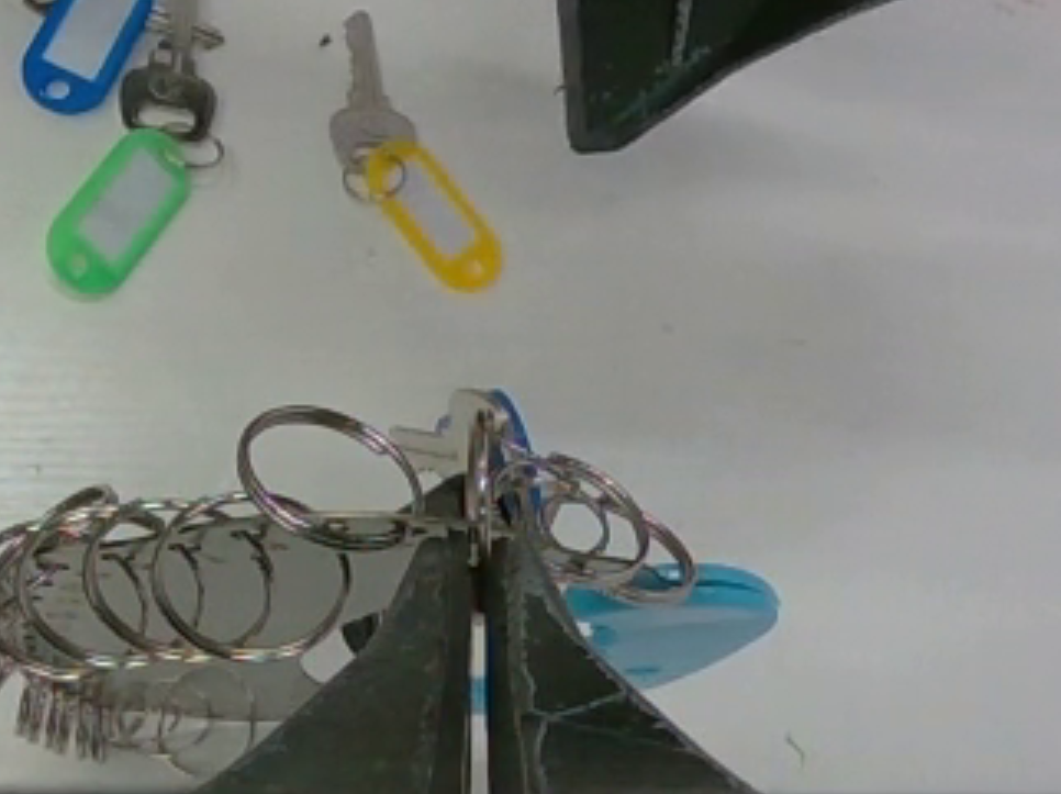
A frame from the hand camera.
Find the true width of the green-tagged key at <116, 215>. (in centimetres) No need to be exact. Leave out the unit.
2
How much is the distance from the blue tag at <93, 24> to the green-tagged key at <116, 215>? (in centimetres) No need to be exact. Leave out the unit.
6
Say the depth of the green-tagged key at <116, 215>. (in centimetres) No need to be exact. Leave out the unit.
32
